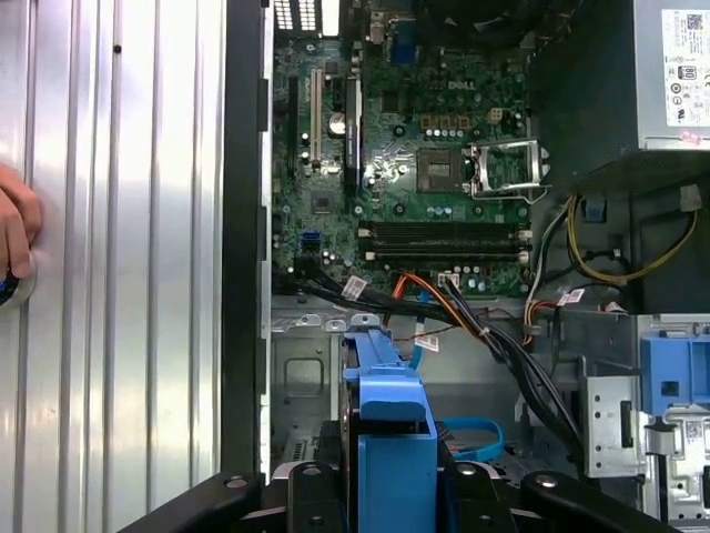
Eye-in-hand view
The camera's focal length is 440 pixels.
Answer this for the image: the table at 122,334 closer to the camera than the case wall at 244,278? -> no
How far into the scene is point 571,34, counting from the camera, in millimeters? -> 356 millimeters
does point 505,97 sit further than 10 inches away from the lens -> yes
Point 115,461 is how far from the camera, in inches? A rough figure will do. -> 16 inches
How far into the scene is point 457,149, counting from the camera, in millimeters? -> 418 millimeters
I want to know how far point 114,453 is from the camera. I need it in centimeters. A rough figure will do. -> 41 centimeters
